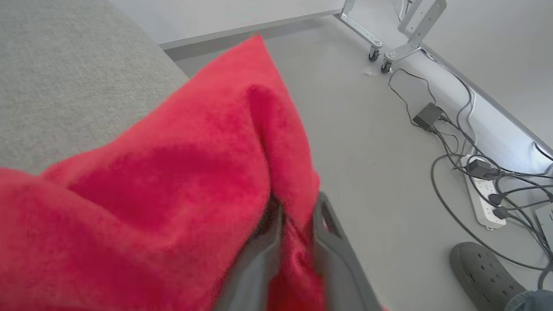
Estimate depth: the spot at pixel (112, 56).
Answer: roughly 246 mm
How much distance separates the camera from the power strip @ (484, 189)?
Answer: roughly 576 mm
Compute the depth of the spot at pixel (474, 253) in camera coordinates.
Answer: roughly 452 mm
